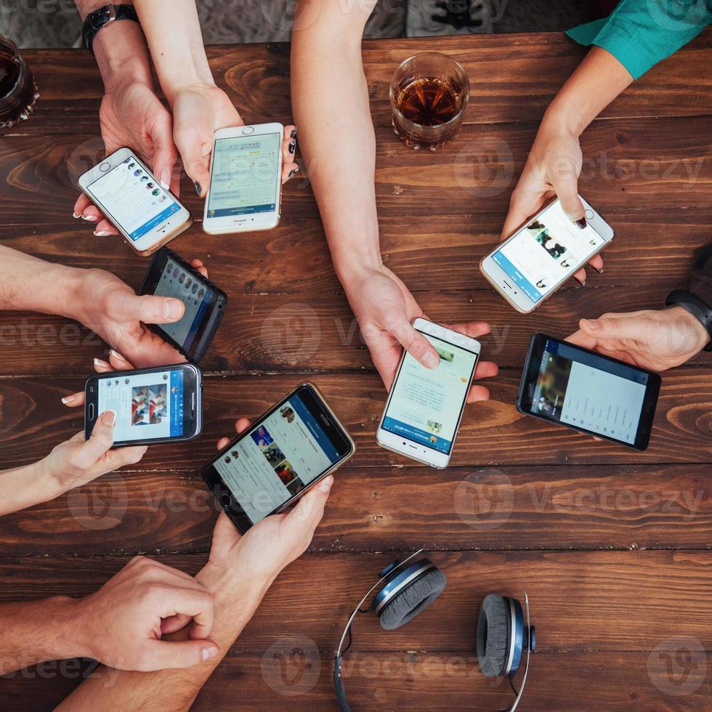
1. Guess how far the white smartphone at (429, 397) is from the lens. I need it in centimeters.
92.2
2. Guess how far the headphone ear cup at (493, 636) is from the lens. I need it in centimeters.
87.0
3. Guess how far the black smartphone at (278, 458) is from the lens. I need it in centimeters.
92.1
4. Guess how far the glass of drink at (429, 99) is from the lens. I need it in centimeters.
98.7
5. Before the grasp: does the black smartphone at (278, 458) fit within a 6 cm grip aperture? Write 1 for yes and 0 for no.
0
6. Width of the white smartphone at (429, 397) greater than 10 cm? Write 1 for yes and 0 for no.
0
